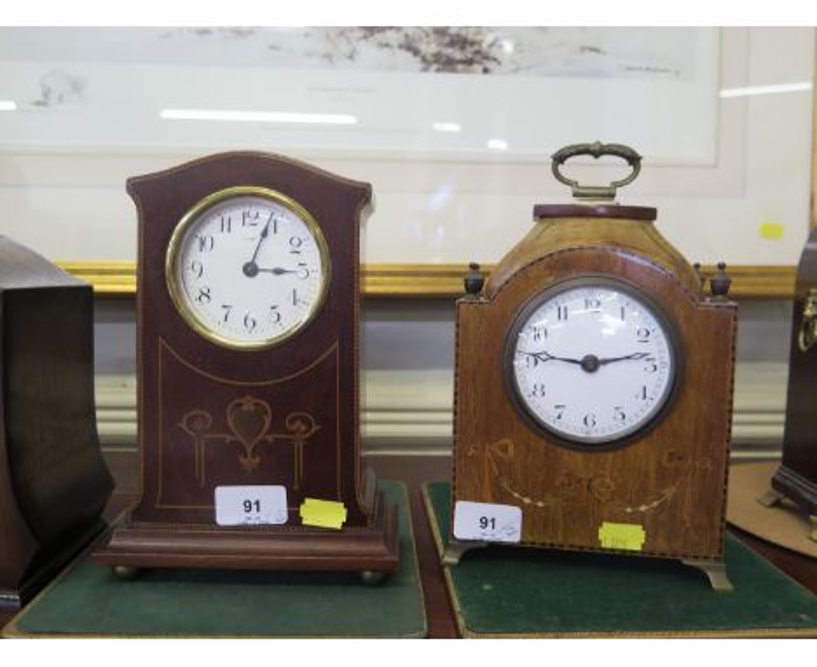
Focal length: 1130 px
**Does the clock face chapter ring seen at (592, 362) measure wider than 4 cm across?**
Yes.

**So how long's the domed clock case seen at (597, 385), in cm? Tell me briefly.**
Probably 22.6 cm.

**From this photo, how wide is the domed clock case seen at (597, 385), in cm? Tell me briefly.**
It's about 15.4 cm across.

